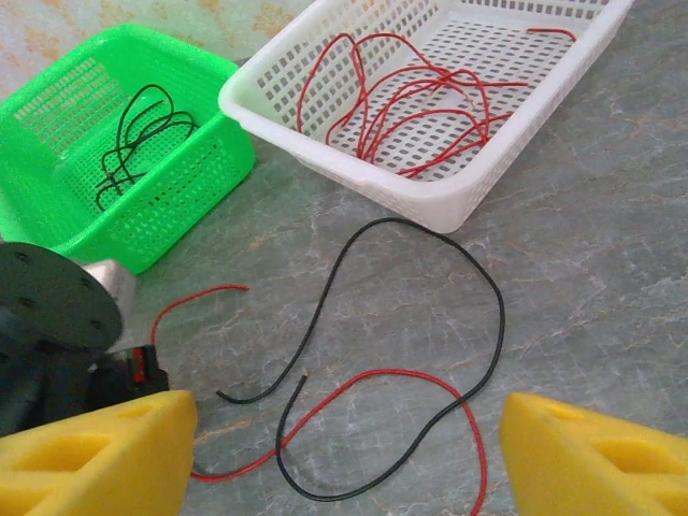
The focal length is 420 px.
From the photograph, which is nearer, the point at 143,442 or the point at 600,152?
the point at 143,442

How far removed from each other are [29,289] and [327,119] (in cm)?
35.1

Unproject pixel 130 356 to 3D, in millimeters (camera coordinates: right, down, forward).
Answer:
(-131, 61, 252)

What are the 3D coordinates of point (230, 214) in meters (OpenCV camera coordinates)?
(-0.125, -0.042, 0.445)

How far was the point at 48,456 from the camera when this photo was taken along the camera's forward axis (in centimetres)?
6.9

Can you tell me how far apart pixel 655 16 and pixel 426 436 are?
457 millimetres

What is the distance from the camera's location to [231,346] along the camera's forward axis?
358 mm

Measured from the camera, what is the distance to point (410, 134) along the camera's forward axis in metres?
0.42

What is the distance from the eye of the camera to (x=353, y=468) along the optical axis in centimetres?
27.8

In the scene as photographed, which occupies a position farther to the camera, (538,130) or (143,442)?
(538,130)

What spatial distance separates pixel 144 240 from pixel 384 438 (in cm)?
28.6

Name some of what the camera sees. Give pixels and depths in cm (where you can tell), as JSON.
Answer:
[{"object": "black cable", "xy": [502, 315]}, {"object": "green basket", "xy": [204, 173], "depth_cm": 41.1}, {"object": "white basket", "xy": [429, 204]}]

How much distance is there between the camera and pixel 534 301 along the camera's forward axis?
11.82 inches

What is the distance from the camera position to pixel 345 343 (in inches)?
12.91

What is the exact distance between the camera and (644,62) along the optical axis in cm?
38.6

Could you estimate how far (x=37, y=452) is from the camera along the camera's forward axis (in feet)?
0.22

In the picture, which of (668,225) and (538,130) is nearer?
(668,225)

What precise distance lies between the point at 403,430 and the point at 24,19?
748mm
